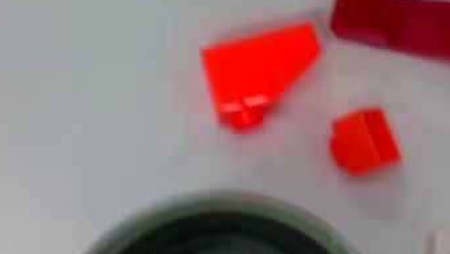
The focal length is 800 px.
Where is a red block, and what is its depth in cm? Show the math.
Pixel: (251, 71)
Opposite edges: (211, 92), (308, 65)
Apparent size = sqrt((308 - 211)**2 + (92 - 65)**2) = 101 px
True size ~ 2.7 cm
Distance from the camera = focal length * true size / apparent size = 800 * 2.7 / 101 = 21.4 cm
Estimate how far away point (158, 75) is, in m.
0.225
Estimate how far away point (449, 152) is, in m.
0.222
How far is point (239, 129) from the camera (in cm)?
21.9
